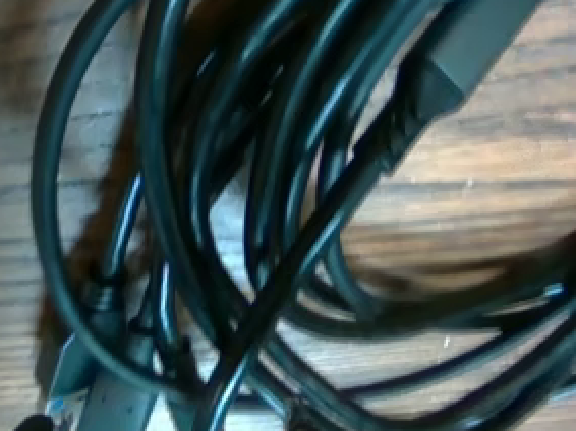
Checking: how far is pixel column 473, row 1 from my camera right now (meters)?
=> 0.097 m
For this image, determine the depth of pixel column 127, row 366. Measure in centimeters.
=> 12.5 cm
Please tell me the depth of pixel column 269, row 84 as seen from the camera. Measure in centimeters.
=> 10.5 cm
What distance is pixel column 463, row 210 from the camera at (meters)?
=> 0.142 m
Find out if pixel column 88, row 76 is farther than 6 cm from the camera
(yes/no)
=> yes
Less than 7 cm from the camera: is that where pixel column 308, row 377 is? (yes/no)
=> no
